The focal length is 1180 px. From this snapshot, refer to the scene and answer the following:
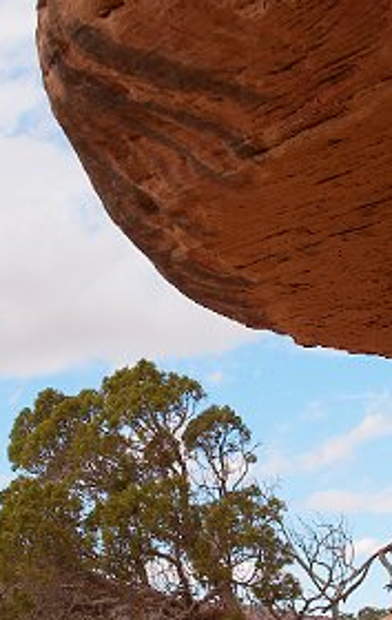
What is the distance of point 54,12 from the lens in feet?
38.5

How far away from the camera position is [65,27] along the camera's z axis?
11615mm

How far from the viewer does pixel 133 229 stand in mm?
14934

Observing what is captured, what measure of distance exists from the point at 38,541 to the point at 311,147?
5898 millimetres

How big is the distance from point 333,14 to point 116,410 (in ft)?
14.6

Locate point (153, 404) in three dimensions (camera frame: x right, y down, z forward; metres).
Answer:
(-0.29, 0.65, 8.21)

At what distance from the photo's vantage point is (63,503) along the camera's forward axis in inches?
306

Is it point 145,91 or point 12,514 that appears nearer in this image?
point 12,514

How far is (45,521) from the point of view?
7627mm

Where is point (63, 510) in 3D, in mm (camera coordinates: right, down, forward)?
(-875, 1319, 7760)

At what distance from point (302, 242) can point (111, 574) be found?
22.9 feet

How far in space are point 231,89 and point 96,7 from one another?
58.3 inches

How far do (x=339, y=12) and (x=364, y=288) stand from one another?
203 inches

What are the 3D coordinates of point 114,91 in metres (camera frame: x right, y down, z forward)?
(-0.81, -2.16, 12.09)

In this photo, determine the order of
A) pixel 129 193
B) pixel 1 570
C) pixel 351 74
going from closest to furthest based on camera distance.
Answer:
pixel 1 570 < pixel 351 74 < pixel 129 193

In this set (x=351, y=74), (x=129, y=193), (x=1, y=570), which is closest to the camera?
(x=1, y=570)

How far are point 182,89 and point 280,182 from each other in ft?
5.50

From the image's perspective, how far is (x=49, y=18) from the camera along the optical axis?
1191 centimetres

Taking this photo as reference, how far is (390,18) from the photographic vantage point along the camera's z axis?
35.3 ft

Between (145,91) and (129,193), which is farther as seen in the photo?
(129,193)

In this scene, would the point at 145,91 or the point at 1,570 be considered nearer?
the point at 1,570

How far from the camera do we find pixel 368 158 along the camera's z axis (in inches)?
487

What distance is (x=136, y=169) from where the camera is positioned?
13.4 m
